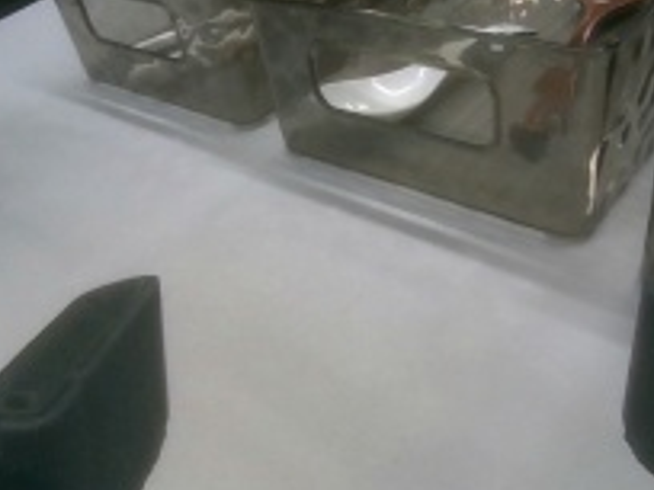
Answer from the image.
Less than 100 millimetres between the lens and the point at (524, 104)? no
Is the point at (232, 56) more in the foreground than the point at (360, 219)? no
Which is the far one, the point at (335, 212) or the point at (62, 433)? The point at (335, 212), I'd say.
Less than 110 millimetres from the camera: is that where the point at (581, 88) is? no
